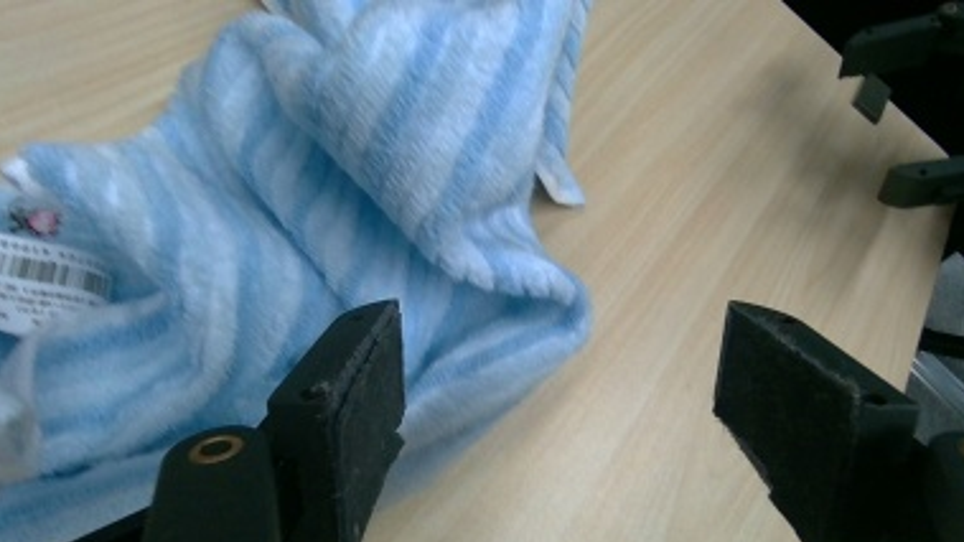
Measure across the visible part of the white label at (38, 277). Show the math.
Physical size ~ 2.3 cm
Edge pixels: (26, 334), (46, 241)
Size in the image = sqrt((46 - 26)**2 + (334 - 241)**2) = 95 px
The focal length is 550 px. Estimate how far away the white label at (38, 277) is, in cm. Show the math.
Distance = focal length * physical size / size in the image = 550 * 2.3 / 95 = 13.3 cm
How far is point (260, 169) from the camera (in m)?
0.15
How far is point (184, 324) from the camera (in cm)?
13.0
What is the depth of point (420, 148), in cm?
12.6
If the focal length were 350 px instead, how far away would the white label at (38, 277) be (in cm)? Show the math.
Distance = focal length * physical size / size in the image = 350 * 2.3 / 95 = 8.5 cm
